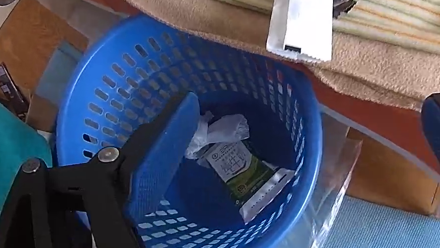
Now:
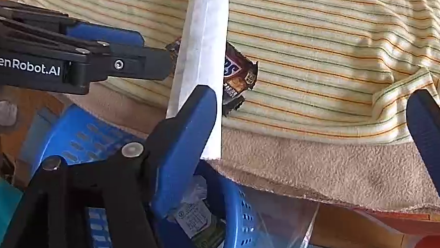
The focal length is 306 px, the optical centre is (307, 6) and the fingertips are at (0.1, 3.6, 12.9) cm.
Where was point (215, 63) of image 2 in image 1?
out of view
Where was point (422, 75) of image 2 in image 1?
out of view
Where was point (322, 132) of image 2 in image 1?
[431, 39]
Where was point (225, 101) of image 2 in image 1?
[336, 3]
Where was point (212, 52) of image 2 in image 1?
out of view
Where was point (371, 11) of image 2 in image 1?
out of view
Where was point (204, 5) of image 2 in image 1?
out of view
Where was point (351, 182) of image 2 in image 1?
out of view
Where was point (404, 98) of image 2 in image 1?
out of view
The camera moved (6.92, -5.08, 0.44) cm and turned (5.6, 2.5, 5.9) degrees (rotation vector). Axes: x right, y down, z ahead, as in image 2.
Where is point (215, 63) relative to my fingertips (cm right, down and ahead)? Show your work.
In image 1: out of view, so can't triangulate
Estimated depth ≈ 21.3 cm
Right of the camera ≈ -6.7 cm
Down from the camera ≈ 4.1 cm
Offset = (right, down, depth) − fingertips = (-6.7, 4.1, 21.3) − (0.1, 3.6, 12.9) = (-6.8, 0.5, 8.4) cm
Between the fingers? no
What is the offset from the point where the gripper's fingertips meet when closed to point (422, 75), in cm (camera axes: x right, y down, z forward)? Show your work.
In image 1: out of view, so can't triangulate
Estimated depth ≈ 21.6 cm
Right of the camera ≈ 8.7 cm
Down from the camera ≈ 5.2 cm
Offset = (right, down, depth) − fingertips = (8.7, 5.2, 21.6) − (0.1, 3.6, 12.9) = (8.6, 1.6, 8.7) cm
Between the fingers? no
